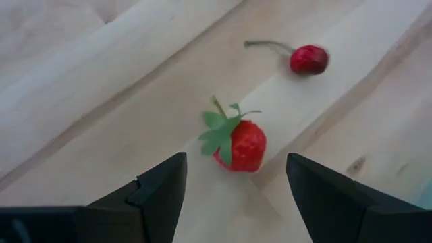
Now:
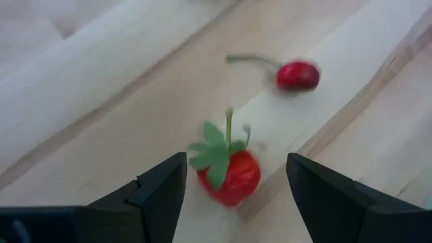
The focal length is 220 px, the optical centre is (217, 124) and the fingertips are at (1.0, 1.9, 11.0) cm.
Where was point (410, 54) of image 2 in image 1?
[416, 42]
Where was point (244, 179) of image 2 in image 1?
[250, 147]
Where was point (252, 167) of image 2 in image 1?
[255, 134]
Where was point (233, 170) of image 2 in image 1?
[238, 142]
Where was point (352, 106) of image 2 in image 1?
[358, 89]
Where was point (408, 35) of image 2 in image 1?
[415, 23]
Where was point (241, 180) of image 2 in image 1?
[248, 148]
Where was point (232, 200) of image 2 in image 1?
[244, 168]
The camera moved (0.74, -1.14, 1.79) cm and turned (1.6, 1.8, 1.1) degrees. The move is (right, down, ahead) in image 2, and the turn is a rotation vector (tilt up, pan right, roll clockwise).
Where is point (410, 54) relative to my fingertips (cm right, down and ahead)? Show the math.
In image 1: (416, 42)
Lens distortion: small
With the camera's turn undone = (416, 42) rotated by (-1.6, -1.8, -1.1) degrees = (400, 47)
Shift in x = 400 - 410 = -10 px
Pixels from centre = 400 - 217 = 183 px
Depth = (focal length * move right - pixels from centre * move ahead) / shift = (220 * 0.74 - 183 * 1.79) / (-10) = (162.8 - 327.57) / (-10) = -164.77 / (-10) = 16.5 cm
Right of the camera ≈ 14.7 cm
Down from the camera ≈ -5.4 cm
Offset = (right, down, depth) - fingertips = (14.7, -5.4, 16.5) - (1.0, 1.9, 11.0) = (13.7, -7.3, 5.5) cm
Between the fingers? no
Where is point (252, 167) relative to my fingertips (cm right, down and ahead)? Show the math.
In image 1: (255, 134)
Lens distortion: small
With the camera's turn undone = (255, 134) rotated by (-1.6, -1.8, -1.1) degrees = (248, 139)
Shift in y = 139 - 167 = -28 px
Pixels from centre = 139 - 124 = 15 px
Depth = (focal length * move down - pixels from centre * move ahead) / shift = (220 * (-1.14) - 15 * 1.79) / (-28) = (-250.8 - 26.85) / (-28) = -277.65 / (-28) = 9.9 cm
Right of the camera = (x - centre x) * depth / focal length = (252 - 217) * 9.9 / 220 = 1.6 cm
Down from the camera = (y - centre y) * depth / focal length = (167 - 124) * 9.9 / 220 = 1.9 cm
Offset = (right, down, depth) - fingertips = (1.6, 1.9, 9.9) - (1.0, 1.9, 11.0) = (0.6, 0.0, -1.1) cm
Between the fingers? yes
